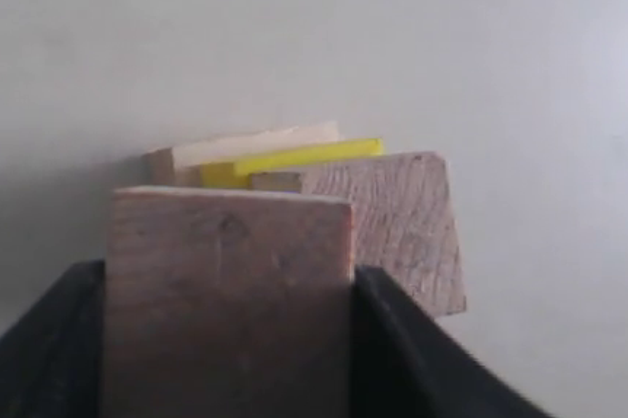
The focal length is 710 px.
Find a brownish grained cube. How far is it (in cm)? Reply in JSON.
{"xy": [230, 281], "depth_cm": 10.8}
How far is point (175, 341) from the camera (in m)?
0.090
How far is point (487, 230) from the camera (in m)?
0.427
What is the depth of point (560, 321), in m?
0.433
